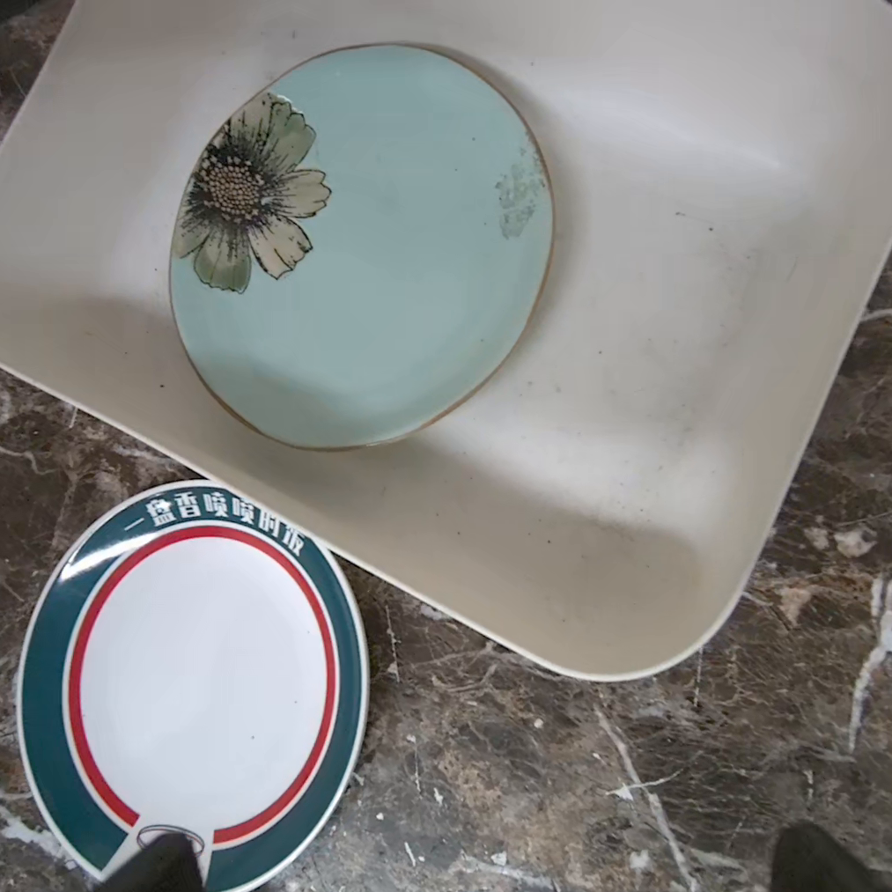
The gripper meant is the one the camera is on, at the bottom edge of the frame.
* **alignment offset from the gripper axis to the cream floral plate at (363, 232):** Left by 0.061 meters, then up by 0.075 meters.
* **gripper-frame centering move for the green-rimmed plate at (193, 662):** Left by 0.144 meters, then down by 0.103 meters.
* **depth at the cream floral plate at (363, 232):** 0.306 meters.
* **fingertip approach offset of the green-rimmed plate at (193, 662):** 0.174 meters.
